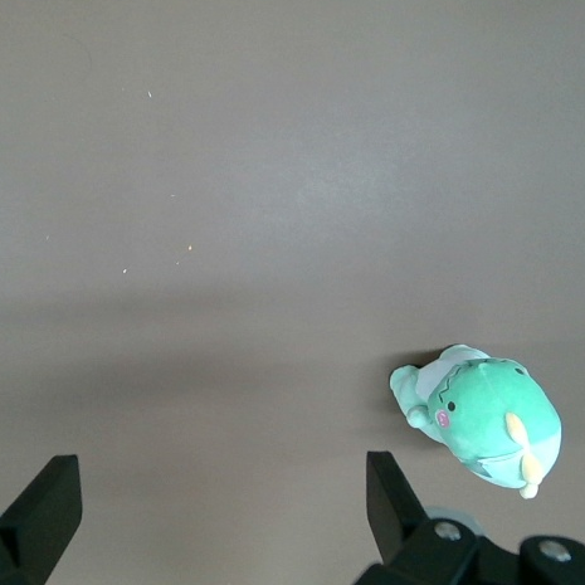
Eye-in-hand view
Question: How far must the end effector move forward until its tips are level with the green plush toy at (477,403) (millimetres)? No need to be exact.
Answer: Around 242 mm forward.

Question: How far should the hand move laterally to line up with the green plush toy at (477,403) (millimetres)? No need to be exact.
Answer: 203 mm right to line up with the green plush toy at (477,403).

